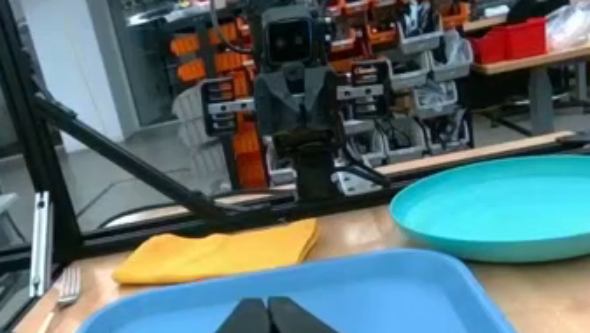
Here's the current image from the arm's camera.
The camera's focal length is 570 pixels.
* **the point at (202,162) camera depth:** 295.3 cm.
* **line length the point at (547,60) to the point at (293,325):** 235.4 cm.
* **distant one of the point at (293,325), the point at (97,34):** The point at (97,34).
* **Distance (the point at (97,34), the point at (209,319)):** 507.0 cm.
* **lens-to-point at (547,60) distance:** 223.4 cm.
